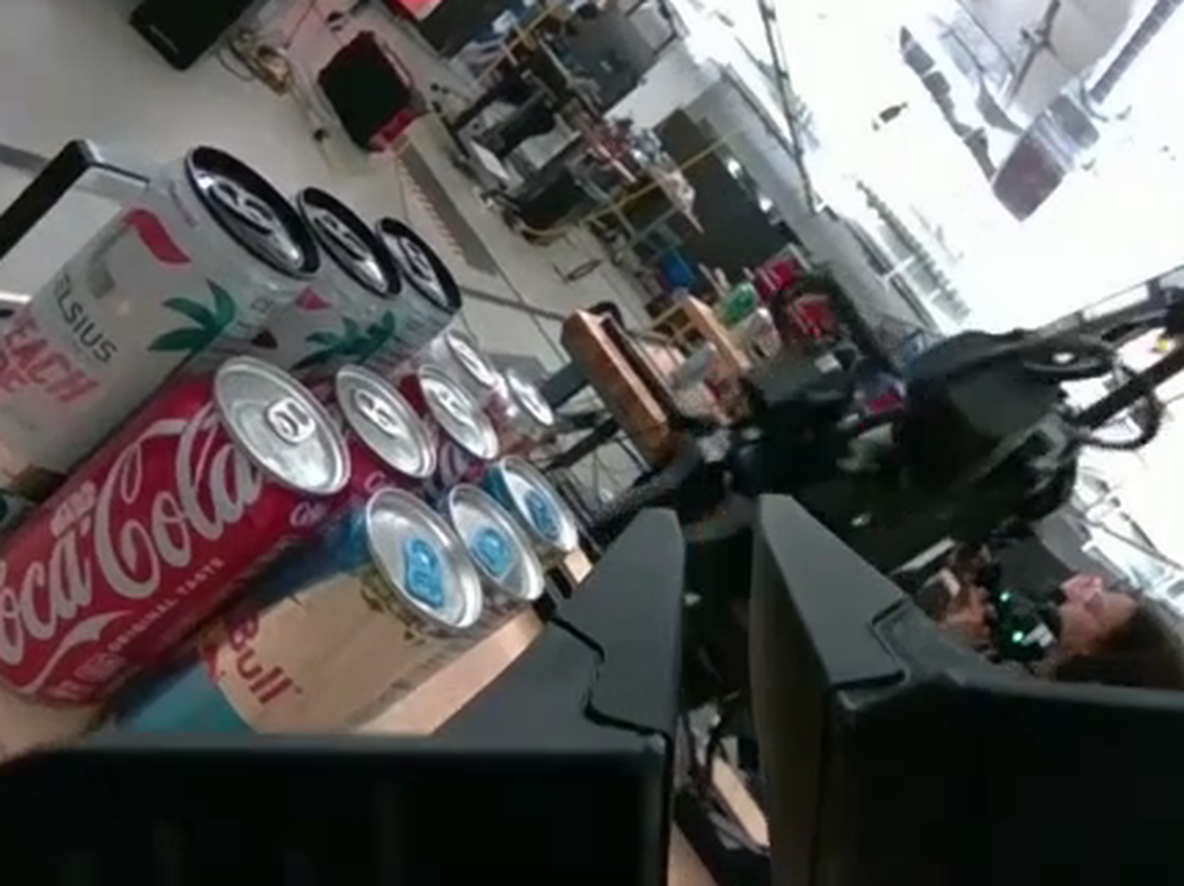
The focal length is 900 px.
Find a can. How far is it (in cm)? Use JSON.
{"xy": [202, 495], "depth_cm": 26.7}
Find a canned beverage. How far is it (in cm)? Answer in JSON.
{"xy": [172, 282], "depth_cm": 27.2}
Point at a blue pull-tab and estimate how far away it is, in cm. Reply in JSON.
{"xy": [423, 567], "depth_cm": 28.6}
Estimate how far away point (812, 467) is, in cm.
46.3
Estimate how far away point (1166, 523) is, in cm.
436.9
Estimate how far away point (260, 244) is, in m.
0.28
